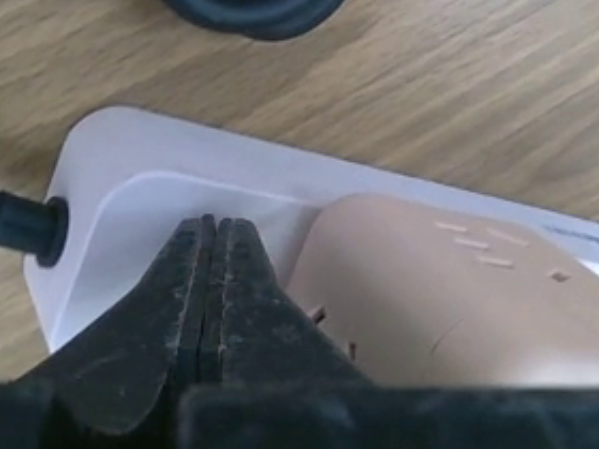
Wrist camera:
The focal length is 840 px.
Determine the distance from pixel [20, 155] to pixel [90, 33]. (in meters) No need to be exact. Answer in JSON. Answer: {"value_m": 0.03}
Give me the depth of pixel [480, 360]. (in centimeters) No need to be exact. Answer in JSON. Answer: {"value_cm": 11}
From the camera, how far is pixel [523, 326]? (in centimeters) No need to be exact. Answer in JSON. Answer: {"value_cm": 12}
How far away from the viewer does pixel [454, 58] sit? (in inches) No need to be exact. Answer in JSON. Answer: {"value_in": 8}
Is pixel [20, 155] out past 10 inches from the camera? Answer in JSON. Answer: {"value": false}
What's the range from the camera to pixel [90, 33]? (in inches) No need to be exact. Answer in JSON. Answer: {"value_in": 6}
